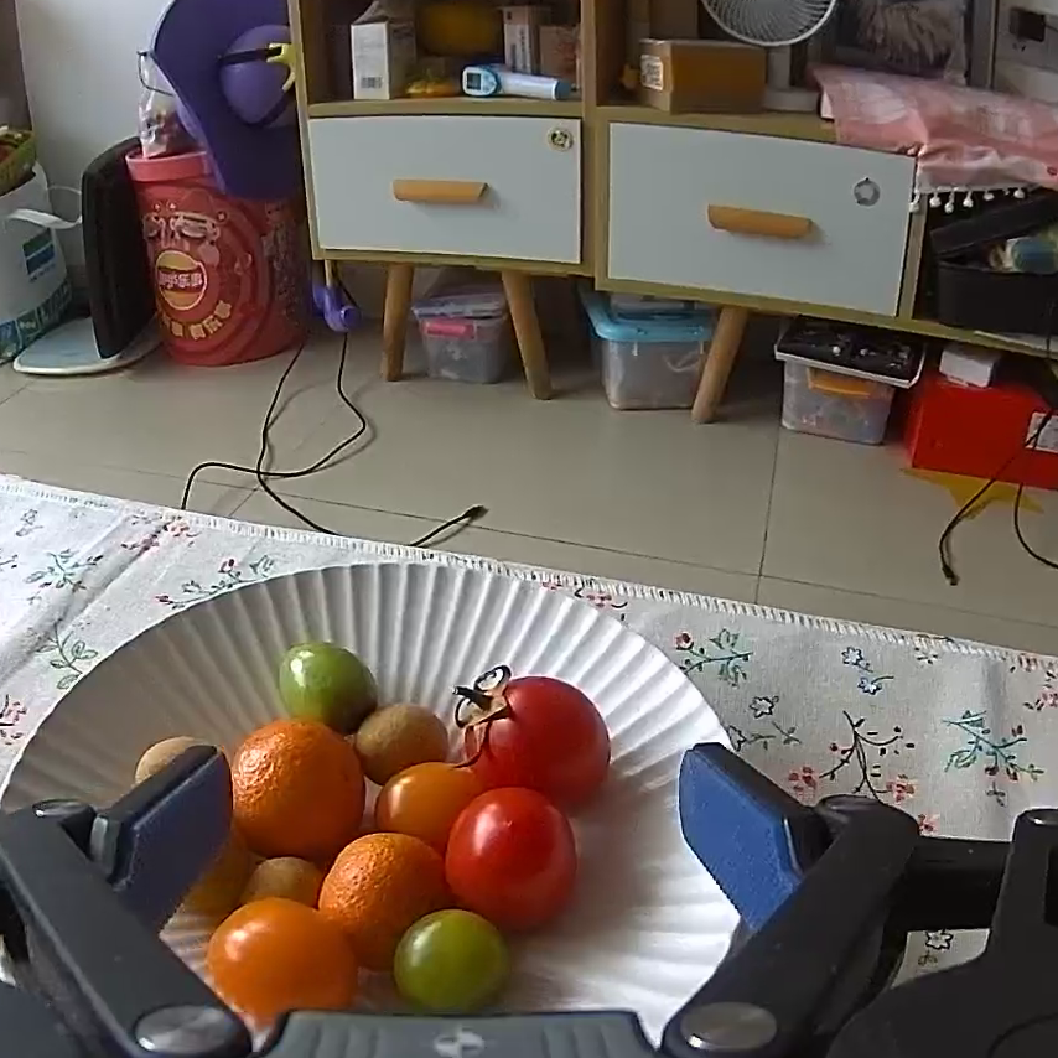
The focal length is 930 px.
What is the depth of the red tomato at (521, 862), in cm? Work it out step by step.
Actual size ~ 3.4 cm
Endpoints: (454, 822), (570, 892)
Apparent size = sqrt((570 - 454)**2 + (892 - 822)**2) = 135 px
Distance from the camera = focal length * actual size / apparent size = 930 * 3.4 / 135 = 23.4 cm
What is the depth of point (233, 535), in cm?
41.5
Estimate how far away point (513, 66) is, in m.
1.07
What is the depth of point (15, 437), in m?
1.25
